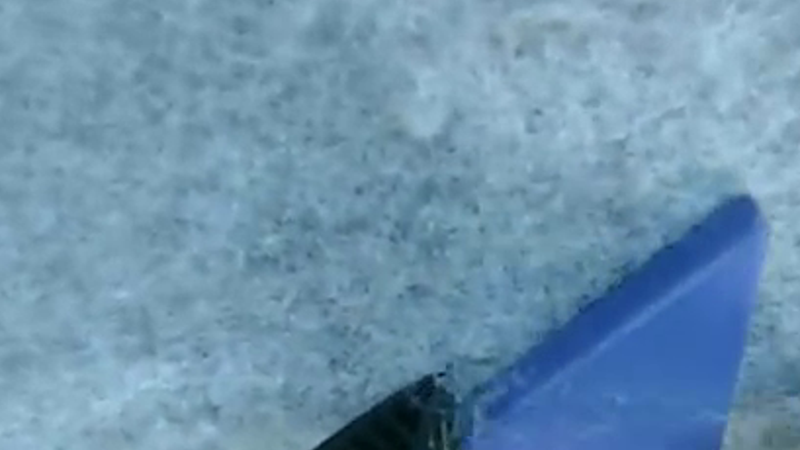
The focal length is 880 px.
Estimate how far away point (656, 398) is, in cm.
10.4
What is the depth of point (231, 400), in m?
0.102
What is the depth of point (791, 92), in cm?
8.7
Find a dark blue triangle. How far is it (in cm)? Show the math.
Position in the image: (601, 425)
Opposite edges: (527, 355), (731, 401)
Apparent size = √((731 − 527)² + (401 − 355)²) = 209 px
Physical size ≈ 2.5 cm
Depth = focal length × physical size ÷ apparent size = 880 × 2.5 ÷ 209 = 10.5 cm
